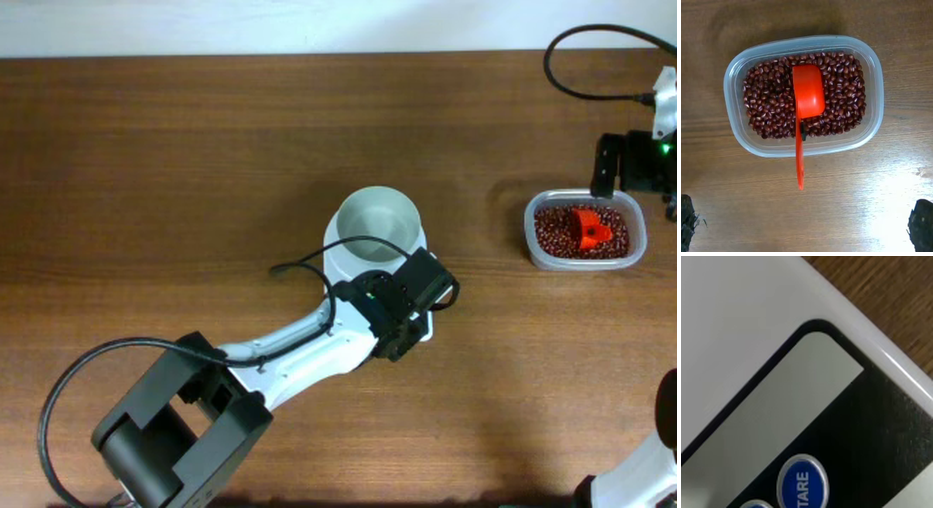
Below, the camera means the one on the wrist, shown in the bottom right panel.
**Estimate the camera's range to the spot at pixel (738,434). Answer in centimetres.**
The spot at pixel (738,434) sits about 9.0 centimetres away.

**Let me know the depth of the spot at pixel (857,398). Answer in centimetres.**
Looks like 9.1 centimetres.

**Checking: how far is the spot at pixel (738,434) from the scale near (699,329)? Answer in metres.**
Close to 0.024 metres.

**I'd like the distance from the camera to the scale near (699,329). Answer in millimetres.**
It's 88 millimetres away.

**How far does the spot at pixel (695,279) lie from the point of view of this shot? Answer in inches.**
I'd say 3.4 inches.

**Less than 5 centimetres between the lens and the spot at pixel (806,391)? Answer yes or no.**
no

